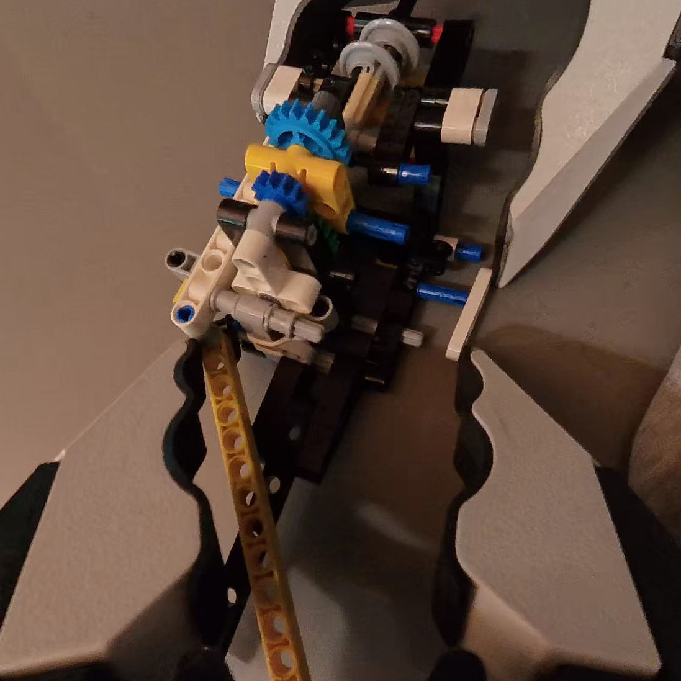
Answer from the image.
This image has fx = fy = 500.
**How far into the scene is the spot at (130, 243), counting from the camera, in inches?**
7.8 in.

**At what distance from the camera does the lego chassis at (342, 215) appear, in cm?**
12.9 cm.

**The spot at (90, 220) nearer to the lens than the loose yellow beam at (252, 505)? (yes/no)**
No.

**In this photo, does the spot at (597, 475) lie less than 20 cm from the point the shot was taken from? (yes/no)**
Yes.

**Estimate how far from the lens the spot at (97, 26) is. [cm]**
24.3 cm.

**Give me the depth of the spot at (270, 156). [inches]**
4.9 in.

